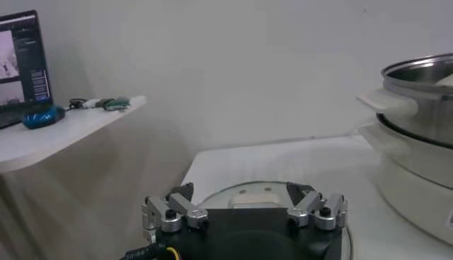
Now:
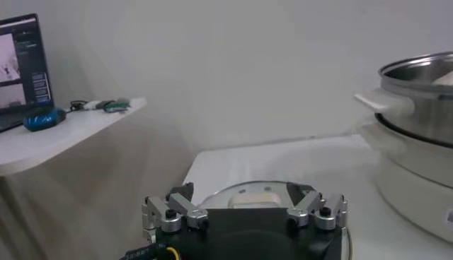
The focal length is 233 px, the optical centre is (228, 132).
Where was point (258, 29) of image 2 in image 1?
[259, 28]
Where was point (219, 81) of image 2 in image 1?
[220, 80]
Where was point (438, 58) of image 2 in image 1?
[441, 60]
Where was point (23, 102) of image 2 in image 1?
[22, 100]
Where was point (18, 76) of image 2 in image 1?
[16, 73]
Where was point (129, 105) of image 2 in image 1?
[128, 104]
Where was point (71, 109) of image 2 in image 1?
[70, 107]
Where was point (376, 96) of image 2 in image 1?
[379, 97]
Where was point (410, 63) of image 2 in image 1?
[412, 64]
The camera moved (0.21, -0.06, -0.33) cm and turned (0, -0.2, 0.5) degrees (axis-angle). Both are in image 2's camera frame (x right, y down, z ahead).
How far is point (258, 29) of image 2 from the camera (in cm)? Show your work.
Match in image 1: (259, 28)
Lens distortion: small
With the camera's turn undone = (259, 28) rotated by (0, 0.2, -0.5) degrees = (259, 28)
Parallax in x = 259 − 258 = 1 px, too small to triangulate
Depth ≈ 60.8 cm
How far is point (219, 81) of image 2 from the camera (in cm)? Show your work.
Match in image 1: (220, 80)
Lens distortion: small
With the camera's turn undone = (220, 80) rotated by (0, 0.2, -0.5) degrees = (220, 80)
Parallax in x = 220 − 219 = 1 px, too small to triangulate
Depth ≈ 66.9 cm
